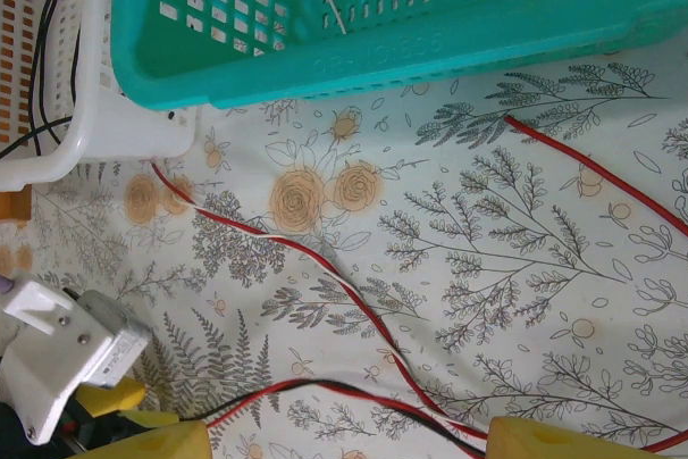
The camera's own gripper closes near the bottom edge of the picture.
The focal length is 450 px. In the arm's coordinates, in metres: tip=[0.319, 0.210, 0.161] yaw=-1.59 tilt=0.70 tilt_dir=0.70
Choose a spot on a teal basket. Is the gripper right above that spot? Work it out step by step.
Teal basket: pixel (160, 48)
Spot straight below the gripper: (490, 357)
Error right in the picture ≈ -0.121 m
Error up in the picture ≈ 0.148 m
Picture right, in the arm's axes = (cos(yaw), sin(yaw)) = (cos(-1.59), sin(-1.59)) = (-0.019, -1.000)
Picture up, in the arm's axes = (-sin(yaw), cos(yaw)) = (1.000, -0.019)
Move = error right × picture right + error up × picture up = -0.121 × (-0.019, -1.000) + 0.148 × (1.000, -0.019) = (0.150, 0.118) m
New position = tip + move = (0.319, 0.210) + (0.150, 0.118) = (0.469, 0.328) m
Length of the move = √(0.150² + 0.118²) = 0.191 m
Lined up (within 0.02 m)? 0.191 ≥ 0.02, so no
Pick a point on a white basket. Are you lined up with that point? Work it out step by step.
White basket: pixel (109, 127)
Spot straight below the gripper: (490, 357)
Error right in the picture ≈ -0.169 m
Error up in the picture ≈ 0.123 m
Picture right, in the arm's axes = (cos(yaw), sin(yaw)) = (cos(-1.59), sin(-1.59)) = (-0.019, -1.000)
Picture up, in the arm's axes = (-sin(yaw), cos(yaw)) = (1.000, -0.019)
Move = error right × picture right + error up × picture up = -0.169 × (-0.019, -1.000) + 0.123 × (1.000, -0.019) = (0.126, 0.167) m
New position = tip + move = (0.319, 0.210) + (0.126, 0.167) = (0.445, 0.377) m
Length of the move = √(0.126² + 0.167²) = 0.209 m
Lined up (within 0.02 m)? 0.209 ≥ 0.02, so no
